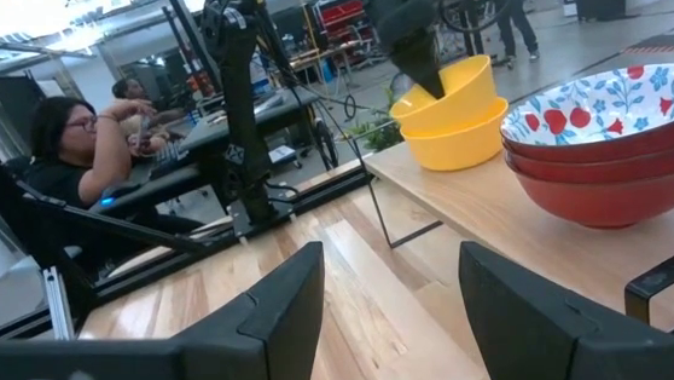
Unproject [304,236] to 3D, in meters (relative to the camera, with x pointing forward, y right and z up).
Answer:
(0.723, -0.058, -0.085)

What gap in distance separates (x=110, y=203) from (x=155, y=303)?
0.655 meters

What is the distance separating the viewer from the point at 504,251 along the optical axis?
0.891 ft

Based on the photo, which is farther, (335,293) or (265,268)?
(265,268)

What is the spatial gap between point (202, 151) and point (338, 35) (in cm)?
360.0

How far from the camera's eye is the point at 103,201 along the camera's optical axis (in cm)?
122.6

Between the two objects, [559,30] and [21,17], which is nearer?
[21,17]

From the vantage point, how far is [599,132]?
0.278 meters

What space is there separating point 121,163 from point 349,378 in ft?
3.804

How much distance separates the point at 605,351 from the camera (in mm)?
52

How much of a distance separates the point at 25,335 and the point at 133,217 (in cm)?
53.4

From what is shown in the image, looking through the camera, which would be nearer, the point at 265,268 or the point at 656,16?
the point at 265,268

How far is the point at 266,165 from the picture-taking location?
77.5 cm

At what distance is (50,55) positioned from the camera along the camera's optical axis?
4.034 meters

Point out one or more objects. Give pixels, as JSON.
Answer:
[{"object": "floral bowls", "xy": [619, 131]}]

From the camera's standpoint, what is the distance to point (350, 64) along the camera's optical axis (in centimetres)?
454.3

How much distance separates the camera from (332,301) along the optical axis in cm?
53.1

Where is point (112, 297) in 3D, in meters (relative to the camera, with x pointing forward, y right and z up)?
(0.754, -0.422, -0.202)
